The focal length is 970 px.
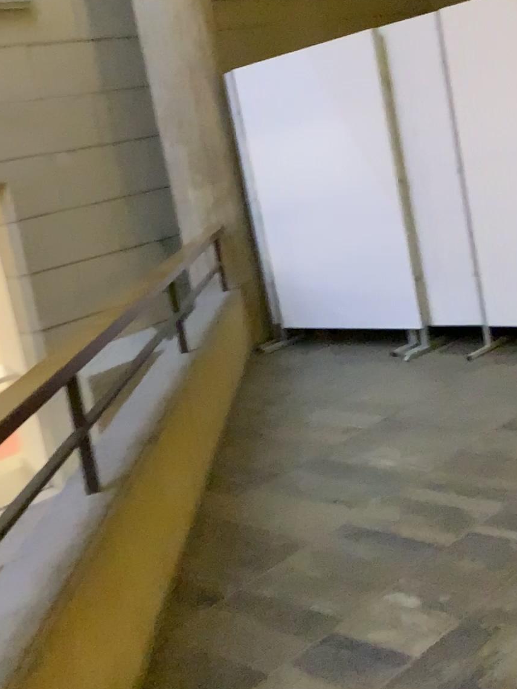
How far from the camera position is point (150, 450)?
11.5ft

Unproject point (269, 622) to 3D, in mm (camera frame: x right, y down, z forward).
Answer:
(31, 842, 3001)

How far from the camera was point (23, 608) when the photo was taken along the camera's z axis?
7.43 ft

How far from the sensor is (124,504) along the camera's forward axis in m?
3.04

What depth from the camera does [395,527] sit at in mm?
3503

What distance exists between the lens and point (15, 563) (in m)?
2.49

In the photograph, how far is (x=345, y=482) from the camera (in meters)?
4.01

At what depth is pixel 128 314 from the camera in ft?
12.4

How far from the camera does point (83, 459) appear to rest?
318cm

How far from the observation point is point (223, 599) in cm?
320
